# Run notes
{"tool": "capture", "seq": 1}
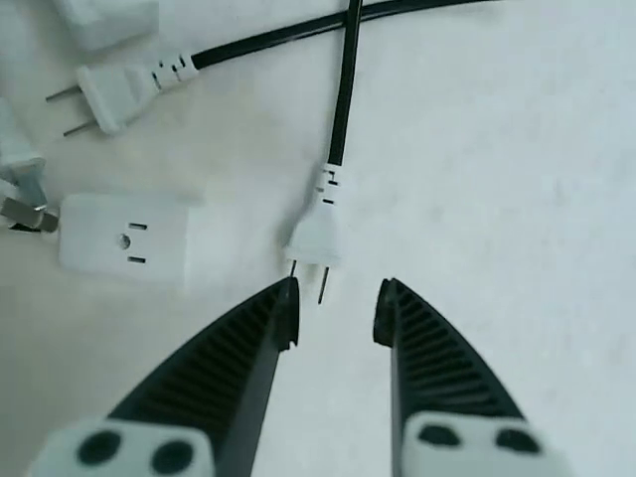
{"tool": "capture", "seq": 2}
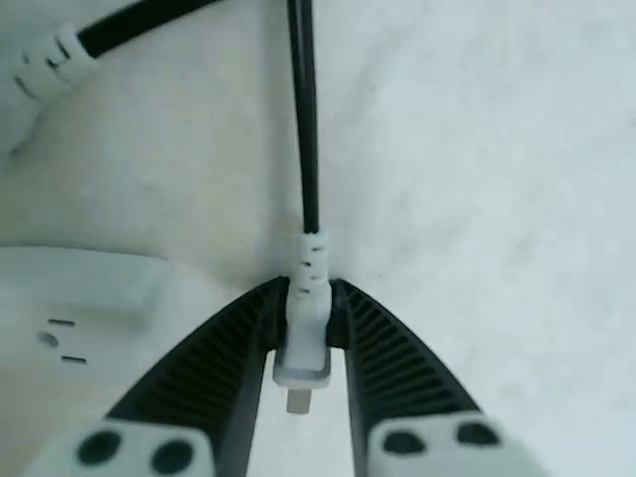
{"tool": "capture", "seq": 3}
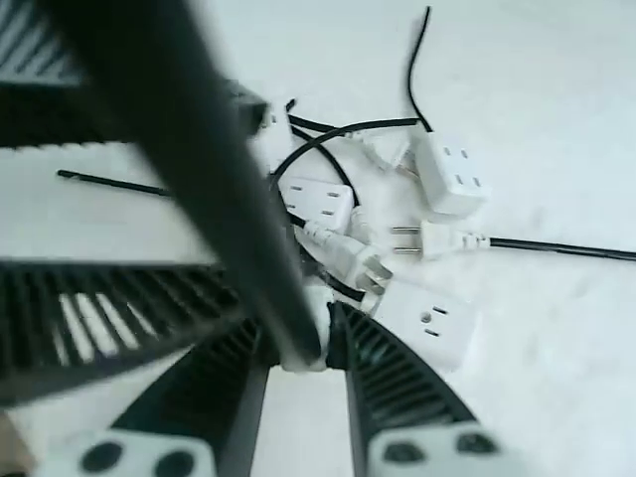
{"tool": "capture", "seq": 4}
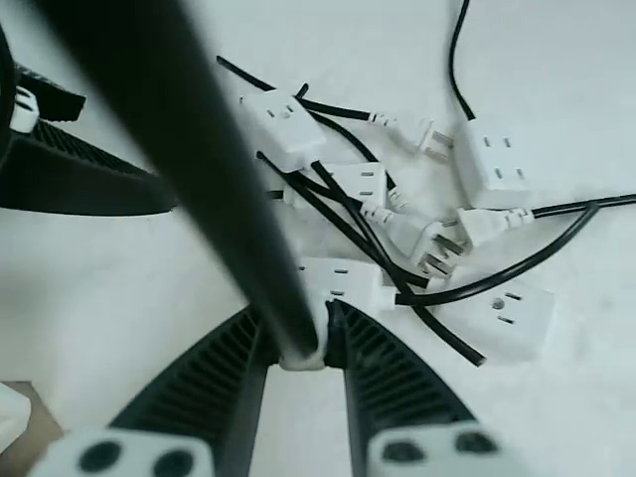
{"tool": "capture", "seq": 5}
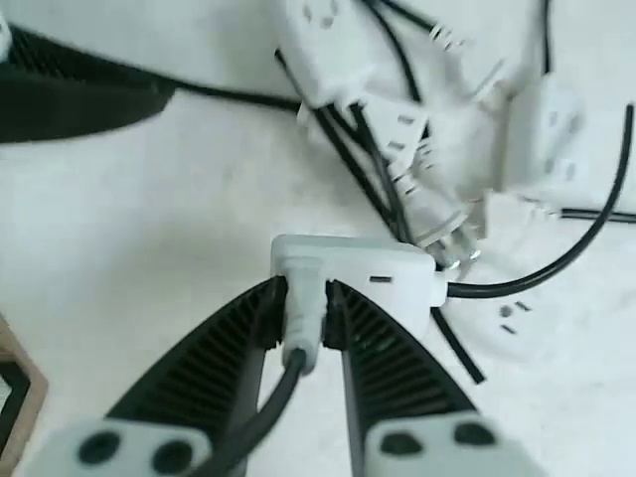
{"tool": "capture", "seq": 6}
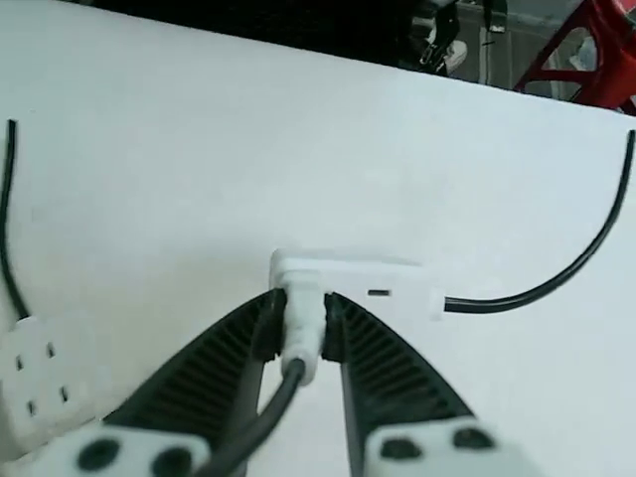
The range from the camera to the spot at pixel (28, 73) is 29 cm.
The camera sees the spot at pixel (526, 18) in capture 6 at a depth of 133 cm.
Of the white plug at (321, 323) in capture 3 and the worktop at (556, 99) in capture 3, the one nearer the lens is the white plug.
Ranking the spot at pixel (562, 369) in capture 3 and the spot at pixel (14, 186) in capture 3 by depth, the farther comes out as the spot at pixel (14, 186) in capture 3.
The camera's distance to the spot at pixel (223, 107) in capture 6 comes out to 29 cm.
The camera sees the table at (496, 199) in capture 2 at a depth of 11 cm.
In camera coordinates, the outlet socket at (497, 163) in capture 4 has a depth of 23 cm.
